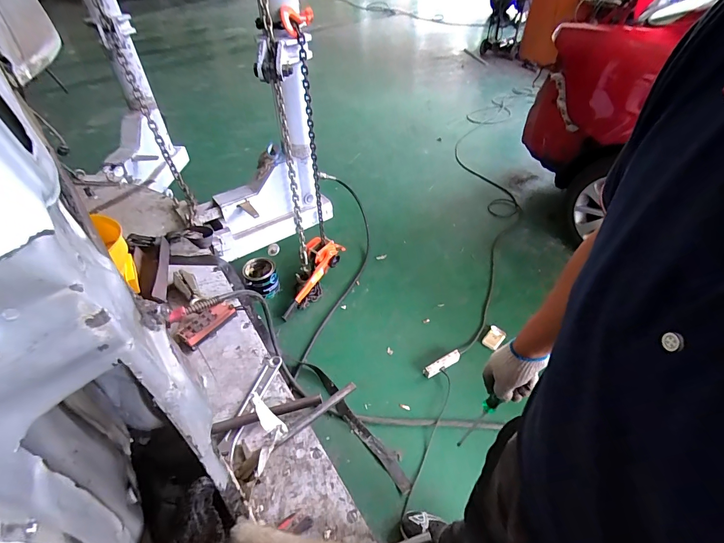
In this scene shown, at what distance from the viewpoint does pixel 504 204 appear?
2386 mm

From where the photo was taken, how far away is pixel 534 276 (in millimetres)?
1945

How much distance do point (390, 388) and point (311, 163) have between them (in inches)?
40.23

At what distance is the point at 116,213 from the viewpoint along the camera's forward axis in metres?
1.42

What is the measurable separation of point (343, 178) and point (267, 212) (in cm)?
112.8

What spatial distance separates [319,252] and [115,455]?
1.54 meters

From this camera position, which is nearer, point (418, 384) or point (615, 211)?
point (615, 211)

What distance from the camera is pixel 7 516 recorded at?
0.17 meters

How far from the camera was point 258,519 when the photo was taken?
72.1 cm

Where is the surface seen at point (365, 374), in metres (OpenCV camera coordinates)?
(0.013, 0.429, 1.484)

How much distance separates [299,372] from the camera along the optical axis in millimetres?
1487

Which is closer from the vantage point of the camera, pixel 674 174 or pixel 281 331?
pixel 674 174

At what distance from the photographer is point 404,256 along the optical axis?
2.01 m

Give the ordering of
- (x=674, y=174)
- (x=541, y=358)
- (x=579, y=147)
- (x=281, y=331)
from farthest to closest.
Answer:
1. (x=579, y=147)
2. (x=281, y=331)
3. (x=541, y=358)
4. (x=674, y=174)

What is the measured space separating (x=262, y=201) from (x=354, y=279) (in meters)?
0.65

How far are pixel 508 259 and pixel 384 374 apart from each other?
1.03 metres

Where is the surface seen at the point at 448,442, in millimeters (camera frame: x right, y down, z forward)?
(311, 616, 1280)

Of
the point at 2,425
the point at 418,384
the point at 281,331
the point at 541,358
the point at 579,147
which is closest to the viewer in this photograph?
the point at 2,425

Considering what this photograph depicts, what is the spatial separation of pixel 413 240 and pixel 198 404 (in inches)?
74.00

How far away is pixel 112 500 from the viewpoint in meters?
0.26

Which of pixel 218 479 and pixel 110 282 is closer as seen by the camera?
pixel 110 282

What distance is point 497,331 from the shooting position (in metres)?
1.63

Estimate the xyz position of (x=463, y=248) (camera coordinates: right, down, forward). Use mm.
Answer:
(584, -131, 2048)
